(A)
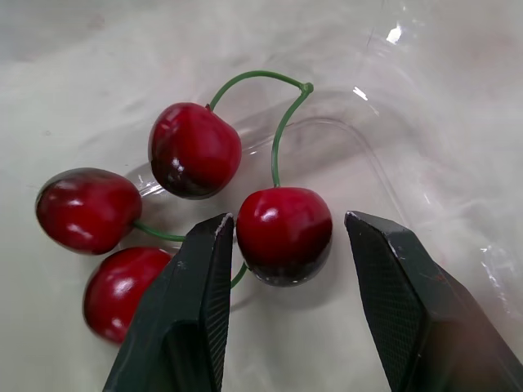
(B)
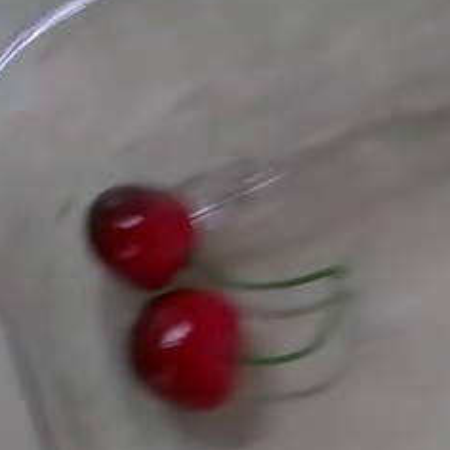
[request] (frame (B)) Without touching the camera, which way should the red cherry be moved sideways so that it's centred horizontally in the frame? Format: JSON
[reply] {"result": "right"}
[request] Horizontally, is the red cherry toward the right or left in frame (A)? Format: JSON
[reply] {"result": "left"}
